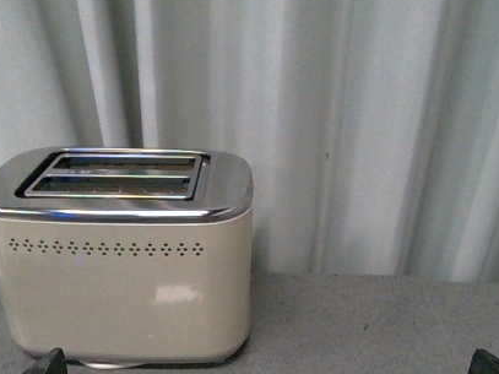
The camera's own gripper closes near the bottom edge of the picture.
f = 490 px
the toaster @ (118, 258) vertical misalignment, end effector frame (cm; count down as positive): 14.5
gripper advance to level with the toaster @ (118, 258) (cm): 28.6
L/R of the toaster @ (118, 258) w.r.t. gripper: left
